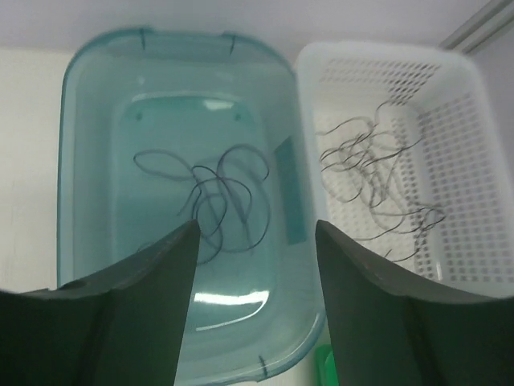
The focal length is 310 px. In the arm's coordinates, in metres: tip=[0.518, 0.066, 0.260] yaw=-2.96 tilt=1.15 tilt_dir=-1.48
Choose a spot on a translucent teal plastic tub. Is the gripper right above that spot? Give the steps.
Translucent teal plastic tub: pixel (181, 129)
Spot straight below the gripper: (216, 260)
Error right in the image ~ -0.052 m
Error up in the image ~ 0.169 m
Image right, in the arm's axes = (cos(yaw), sin(yaw)) = (cos(-2.96), sin(-2.96)) = (-0.984, -0.181)
Image up, in the arm's axes = (-sin(yaw), cos(yaw)) = (0.181, -0.984)
Move = error right * image right + error up * image up = -0.052 * (-0.984, -0.181) + 0.169 * (0.181, -0.984) = (0.082, -0.157) m
New position = tip + move = (0.518, 0.066) + (0.082, -0.157) = (0.600, -0.091) m
Distance to move = sqrt(0.082**2 + (-0.157)**2) = 0.177 m
Lined up (within 0.02 m)? 0.177 >= 0.02, so no
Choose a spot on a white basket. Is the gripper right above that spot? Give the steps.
White basket: pixel (455, 170)
Spot straight below the gripper: (216, 260)
Error right in the image ~ 0.329 m
Error up in the image ~ 0.125 m
Image right, in the arm's axes = (cos(yaw), sin(yaw)) = (cos(-2.96), sin(-2.96)) = (-0.984, -0.181)
Image up, in the arm's axes = (-sin(yaw), cos(yaw)) = (0.181, -0.984)
Move = error right * image right + error up * image up = 0.329 * (-0.984, -0.181) + 0.125 * (0.181, -0.984) = (-0.301, -0.183) m
New position = tip + move = (0.518, 0.066) + (-0.301, -0.183) = (0.217, -0.117) m
Distance to move = sqrt((-0.301)**2 + (-0.183)**2) = 0.352 m
Lined up (within 0.02 m)? 0.352 >= 0.02, so no
